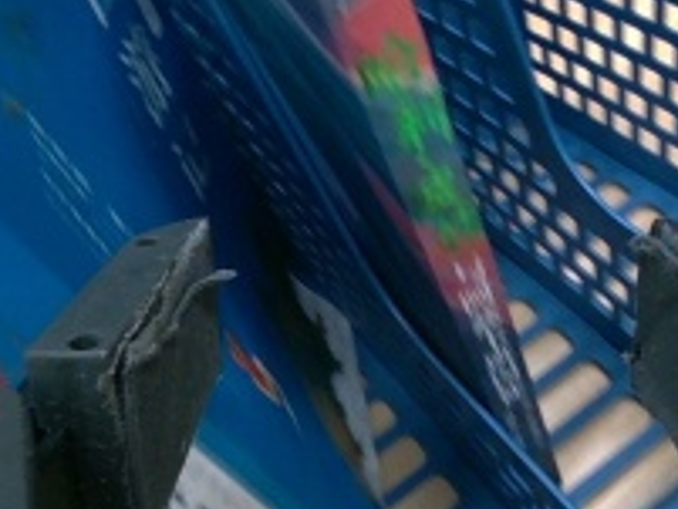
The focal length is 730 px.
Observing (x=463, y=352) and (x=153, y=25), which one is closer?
(x=463, y=352)

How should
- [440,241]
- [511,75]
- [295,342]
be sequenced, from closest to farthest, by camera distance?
[440,241]
[511,75]
[295,342]

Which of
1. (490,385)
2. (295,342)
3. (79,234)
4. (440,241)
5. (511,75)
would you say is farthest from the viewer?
(295,342)

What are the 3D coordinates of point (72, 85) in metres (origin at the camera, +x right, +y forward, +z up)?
(-0.058, 0.165, 0.037)

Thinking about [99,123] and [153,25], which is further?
[153,25]

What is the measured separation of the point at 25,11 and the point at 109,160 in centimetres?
3.4

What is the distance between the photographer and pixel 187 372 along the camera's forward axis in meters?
0.09

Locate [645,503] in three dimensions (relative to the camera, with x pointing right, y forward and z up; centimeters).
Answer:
(11.8, 27.0, -9.6)

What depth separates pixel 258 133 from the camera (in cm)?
24.8

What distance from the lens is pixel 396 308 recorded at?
24.5 cm

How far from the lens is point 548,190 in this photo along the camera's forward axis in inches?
11.20

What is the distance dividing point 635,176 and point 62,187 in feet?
1.02

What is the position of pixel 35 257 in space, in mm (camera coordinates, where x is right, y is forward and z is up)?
(-42, 105, -1)

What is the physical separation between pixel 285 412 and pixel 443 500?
0.434 ft

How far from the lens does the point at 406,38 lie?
13.1 cm

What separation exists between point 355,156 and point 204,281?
7.2cm

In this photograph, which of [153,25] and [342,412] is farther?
[342,412]

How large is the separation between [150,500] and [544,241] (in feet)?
0.87

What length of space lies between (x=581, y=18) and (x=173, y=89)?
0.22 metres

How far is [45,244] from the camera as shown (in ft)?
0.34

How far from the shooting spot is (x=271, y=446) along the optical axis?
6.13 inches

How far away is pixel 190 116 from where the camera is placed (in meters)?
0.25

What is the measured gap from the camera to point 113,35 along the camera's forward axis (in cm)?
20.0
